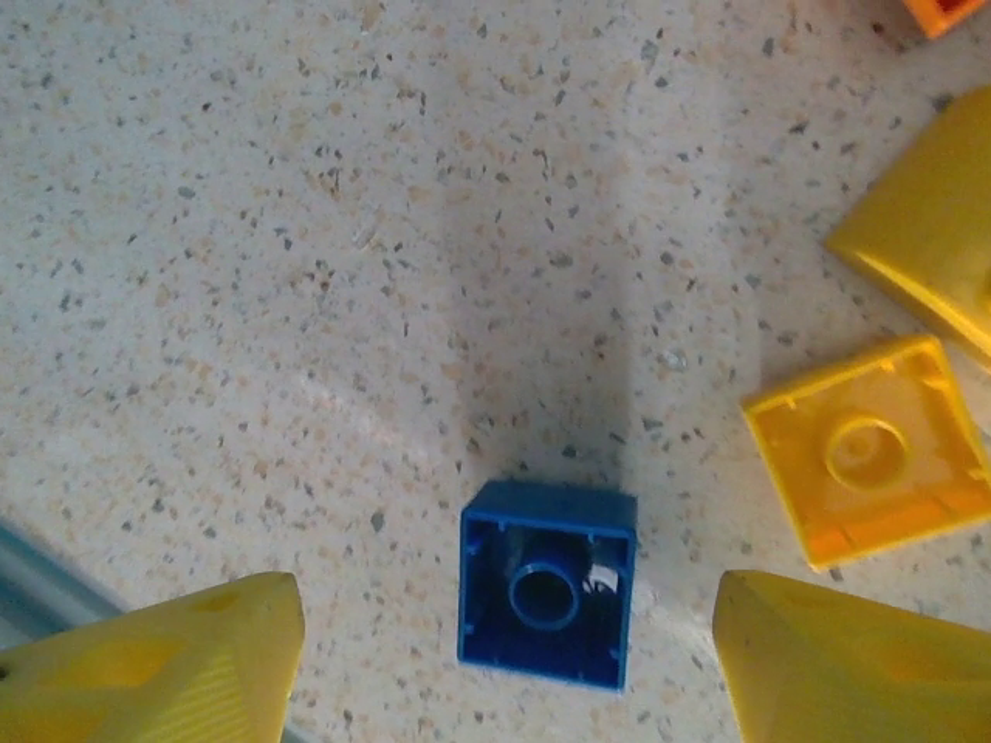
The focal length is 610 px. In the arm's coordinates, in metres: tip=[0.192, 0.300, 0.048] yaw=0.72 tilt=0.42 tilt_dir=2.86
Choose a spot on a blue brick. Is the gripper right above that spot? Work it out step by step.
Blue brick: pixel (545, 582)
Spot straight below the gripper: (530, 554)
Error right in the image: about 0.002 m
Error up in the image: about -0.008 m
Image right, in the arm's axes = (cos(yaw), sin(yaw)) = (cos(0.72), sin(0.72)) = (0.752, 0.659)
Image up, in the arm's axes = (-sin(yaw), cos(yaw)) = (-0.659, 0.752)
Move = error right * image right + error up * image up = 0.002 * (0.752, 0.659) + (-0.008) * (-0.659, 0.752) = (0.007, -0.005) m
Target = tip + move = (0.192, 0.300) + (0.007, -0.005) = (0.199, 0.295) m
Distance to move = sqrt(0.007^2 + (-0.005)^2) = 0.009 m
Lined up (within 0.02 m)? 0.009 < 0.02, so yes
